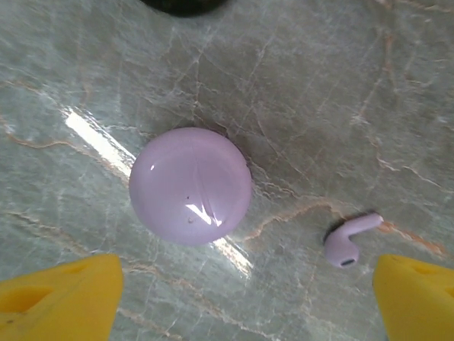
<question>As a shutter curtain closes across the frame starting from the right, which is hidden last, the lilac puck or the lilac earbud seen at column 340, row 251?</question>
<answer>The lilac puck</answer>
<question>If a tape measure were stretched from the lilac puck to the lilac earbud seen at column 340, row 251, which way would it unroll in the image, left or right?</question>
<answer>Right</answer>
